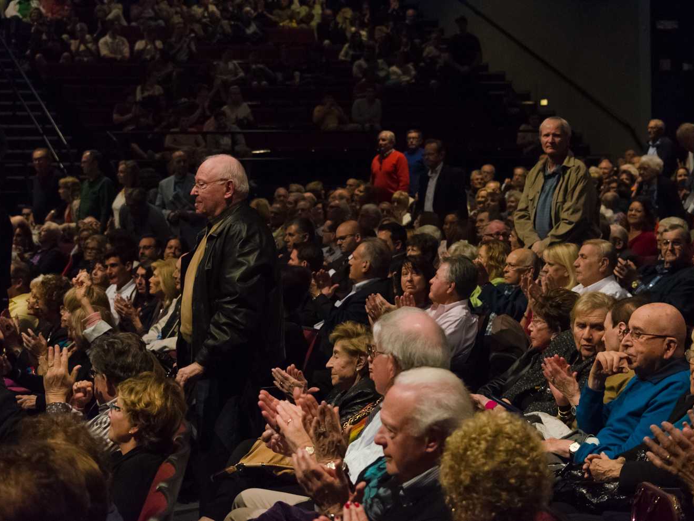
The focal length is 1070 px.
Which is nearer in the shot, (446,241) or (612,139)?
(446,241)

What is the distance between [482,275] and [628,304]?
2.73m

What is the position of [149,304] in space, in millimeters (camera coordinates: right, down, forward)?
(-1333, 298, 7204)

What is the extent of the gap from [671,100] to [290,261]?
899cm

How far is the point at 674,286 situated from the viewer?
6.15m

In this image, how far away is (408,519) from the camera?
272cm

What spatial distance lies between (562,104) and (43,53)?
7.81m

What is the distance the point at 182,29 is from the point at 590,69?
20.0 ft

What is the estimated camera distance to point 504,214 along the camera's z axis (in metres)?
9.89

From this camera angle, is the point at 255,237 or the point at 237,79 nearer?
the point at 255,237

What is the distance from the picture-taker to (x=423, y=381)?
2.72 meters

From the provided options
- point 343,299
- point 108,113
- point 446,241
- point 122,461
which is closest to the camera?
point 122,461

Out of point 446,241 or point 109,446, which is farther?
point 446,241

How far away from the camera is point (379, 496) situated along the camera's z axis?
2.82 m

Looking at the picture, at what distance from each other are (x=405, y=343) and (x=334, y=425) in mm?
413

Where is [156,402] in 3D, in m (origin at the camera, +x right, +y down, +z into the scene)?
(-0.60, 0.45, 3.38)

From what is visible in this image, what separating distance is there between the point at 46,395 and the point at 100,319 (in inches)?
49.0

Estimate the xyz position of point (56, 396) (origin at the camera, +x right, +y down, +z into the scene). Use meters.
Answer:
(-1.15, 0.54, 4.22)

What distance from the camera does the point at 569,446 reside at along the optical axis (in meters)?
3.76

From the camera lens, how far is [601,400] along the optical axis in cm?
387

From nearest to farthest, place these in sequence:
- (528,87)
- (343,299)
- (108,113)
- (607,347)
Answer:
(607,347) < (343,299) < (108,113) < (528,87)

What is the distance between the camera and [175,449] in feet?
11.1

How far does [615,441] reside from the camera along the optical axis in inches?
147
